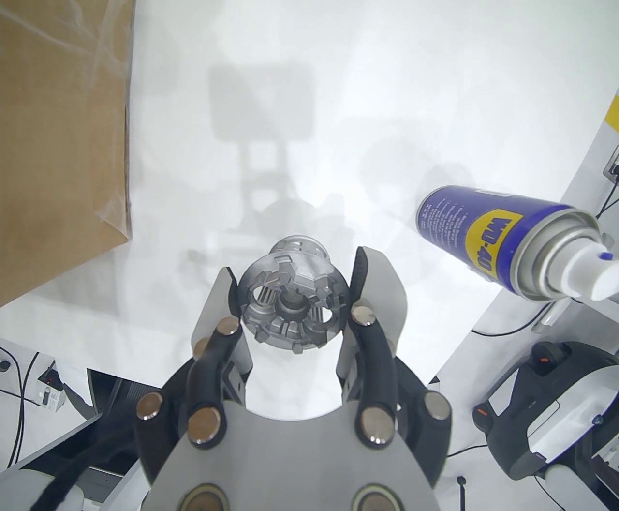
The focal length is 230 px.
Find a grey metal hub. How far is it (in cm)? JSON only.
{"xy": [284, 304], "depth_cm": 11.6}
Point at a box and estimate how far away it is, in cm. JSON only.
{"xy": [71, 172], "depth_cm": 12.1}
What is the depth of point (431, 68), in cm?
14.2
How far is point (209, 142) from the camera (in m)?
0.161
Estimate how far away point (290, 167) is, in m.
0.168
